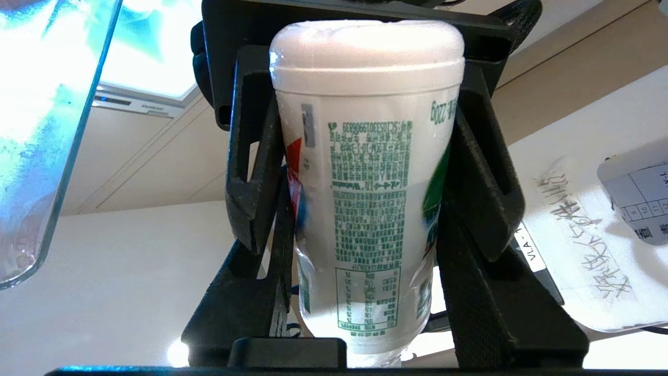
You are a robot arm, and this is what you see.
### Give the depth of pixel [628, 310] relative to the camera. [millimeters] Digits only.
201

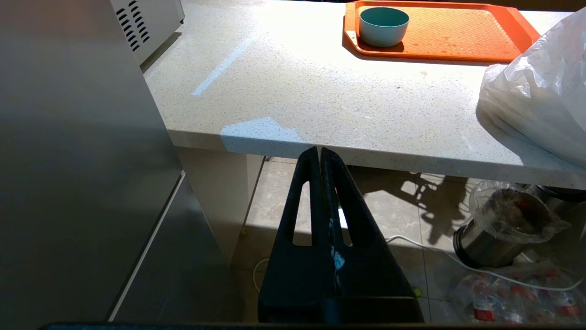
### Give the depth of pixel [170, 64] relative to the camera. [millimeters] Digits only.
699

